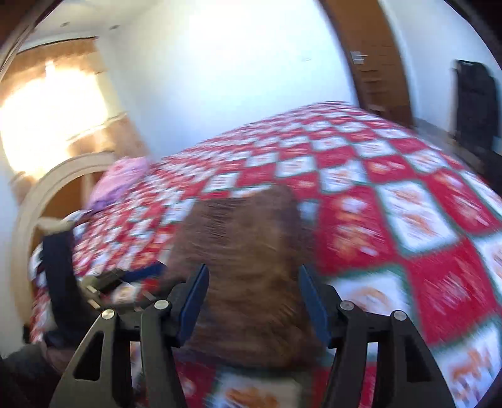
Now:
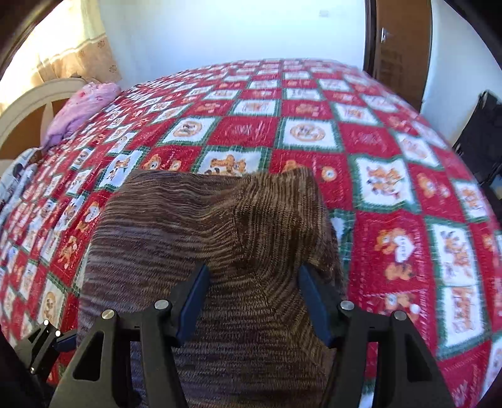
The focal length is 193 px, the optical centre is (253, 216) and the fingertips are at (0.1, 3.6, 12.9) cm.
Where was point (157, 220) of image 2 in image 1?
[215, 229]
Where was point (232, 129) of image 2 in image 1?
[248, 176]
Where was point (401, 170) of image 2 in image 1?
[357, 166]
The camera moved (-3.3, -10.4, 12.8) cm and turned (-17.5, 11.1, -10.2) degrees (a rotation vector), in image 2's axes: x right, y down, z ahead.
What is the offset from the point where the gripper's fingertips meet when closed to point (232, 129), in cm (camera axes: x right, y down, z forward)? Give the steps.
Same point in image 1: (248, 176)
Lens distortion: too large to triangulate
Depth by eye ≈ 27.8 cm
Right of the camera ≈ -3.4 cm
Down from the camera ≈ -13.4 cm
Offset = (right, down, depth) − fingertips = (-3.4, -13.4, 27.8) − (0.1, 3.6, 12.9) = (-3.5, -17.0, 14.9) cm
Between the fingers? no
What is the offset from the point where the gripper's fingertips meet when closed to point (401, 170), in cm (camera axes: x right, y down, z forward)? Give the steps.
Same point in image 1: (357, 166)
Lens distortion: too large to triangulate
Depth by eye ≈ 19.4 cm
Right of the camera ≈ 19.4 cm
Down from the camera ≈ -6.0 cm
Offset = (right, down, depth) − fingertips = (19.4, -6.0, 19.4) − (0.1, 3.6, 12.9) = (19.3, -9.6, 6.5) cm
Between the fingers? no
